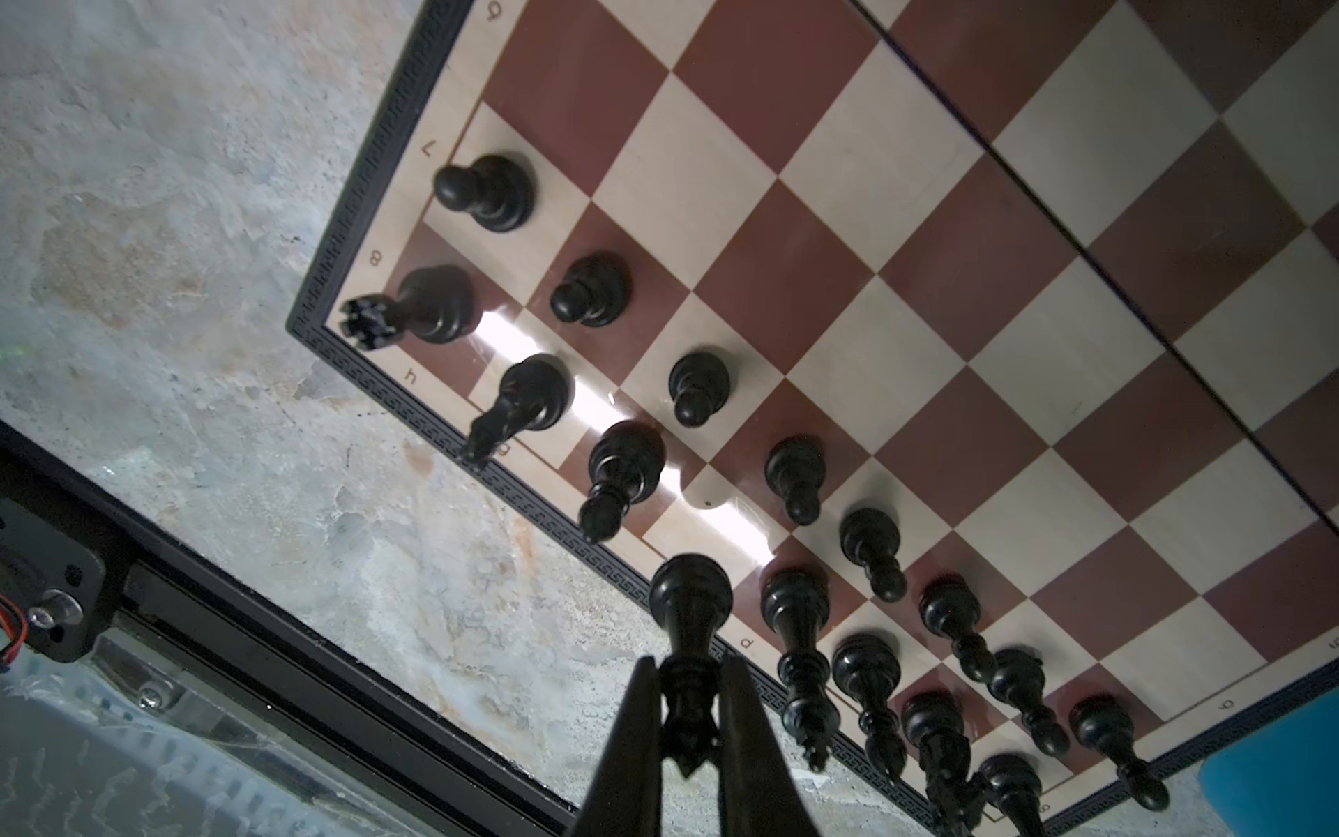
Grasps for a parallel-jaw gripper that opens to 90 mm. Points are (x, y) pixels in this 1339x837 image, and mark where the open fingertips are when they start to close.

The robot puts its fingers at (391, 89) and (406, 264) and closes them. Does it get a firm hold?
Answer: No

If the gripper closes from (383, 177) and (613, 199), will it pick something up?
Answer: Yes

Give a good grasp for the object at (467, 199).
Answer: [[497, 105], [497, 278]]

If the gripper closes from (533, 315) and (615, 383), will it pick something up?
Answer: No

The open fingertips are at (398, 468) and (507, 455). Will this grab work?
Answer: No

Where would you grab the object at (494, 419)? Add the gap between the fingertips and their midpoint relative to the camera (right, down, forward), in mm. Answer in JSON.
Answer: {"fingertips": [[523, 315], [529, 478]], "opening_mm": 42, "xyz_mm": [-42, -2, 122]}

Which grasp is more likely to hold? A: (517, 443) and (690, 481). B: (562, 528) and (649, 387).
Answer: B

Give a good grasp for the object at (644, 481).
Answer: [[564, 457], [674, 484]]

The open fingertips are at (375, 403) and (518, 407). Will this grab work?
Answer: No

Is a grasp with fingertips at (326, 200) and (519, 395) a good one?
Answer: No

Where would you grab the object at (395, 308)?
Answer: [[404, 227], [457, 378]]

